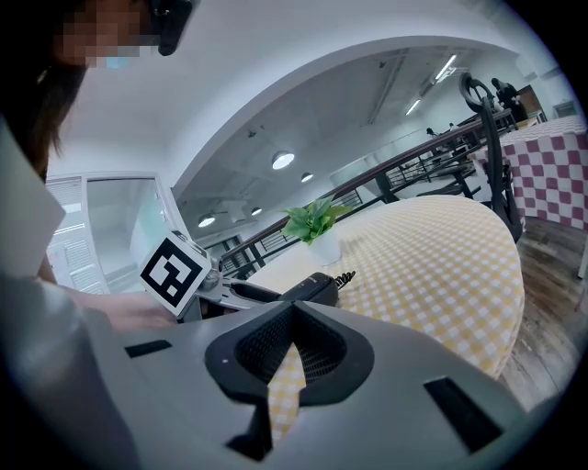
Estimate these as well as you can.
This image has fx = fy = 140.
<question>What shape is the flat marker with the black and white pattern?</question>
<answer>Square</answer>
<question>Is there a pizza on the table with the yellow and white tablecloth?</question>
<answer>No, there is no pizza on that table.</answer>
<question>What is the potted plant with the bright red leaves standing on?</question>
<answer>The plant's leaves are green, not red, and it stands on the table with the checkered cloth.</answer>
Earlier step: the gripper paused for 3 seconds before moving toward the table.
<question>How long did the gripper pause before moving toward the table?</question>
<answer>3 seconds</answer>
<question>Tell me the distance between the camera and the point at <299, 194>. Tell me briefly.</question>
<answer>About 636.6 cm.</answer>
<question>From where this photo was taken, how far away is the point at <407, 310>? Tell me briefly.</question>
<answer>13.4 cm, roughly.</answer>
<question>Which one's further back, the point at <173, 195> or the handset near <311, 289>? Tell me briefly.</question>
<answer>The point at <173, 195> is more distant.</answer>
